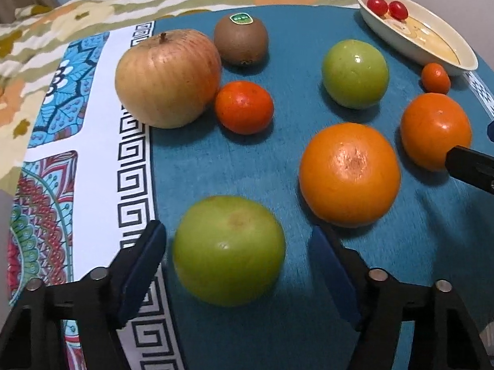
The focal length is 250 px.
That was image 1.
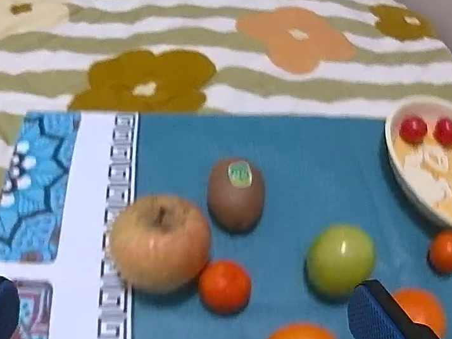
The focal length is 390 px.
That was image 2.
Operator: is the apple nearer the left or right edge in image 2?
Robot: Left.
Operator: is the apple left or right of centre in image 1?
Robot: Left.
